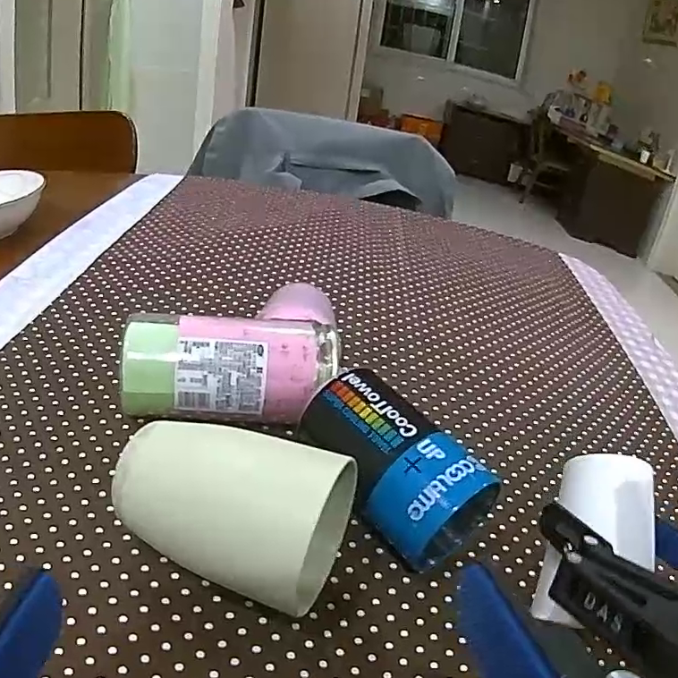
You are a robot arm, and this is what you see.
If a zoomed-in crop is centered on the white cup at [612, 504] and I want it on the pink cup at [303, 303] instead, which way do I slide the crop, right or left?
Left

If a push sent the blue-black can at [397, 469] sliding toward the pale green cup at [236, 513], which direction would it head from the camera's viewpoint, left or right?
Left

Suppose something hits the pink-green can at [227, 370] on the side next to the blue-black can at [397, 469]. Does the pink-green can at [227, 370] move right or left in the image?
Left

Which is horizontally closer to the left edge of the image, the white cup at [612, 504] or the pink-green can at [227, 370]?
The pink-green can

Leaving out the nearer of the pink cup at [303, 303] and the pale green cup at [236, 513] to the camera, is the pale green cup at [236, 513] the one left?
No

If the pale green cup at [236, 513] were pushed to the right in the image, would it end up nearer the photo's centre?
Yes

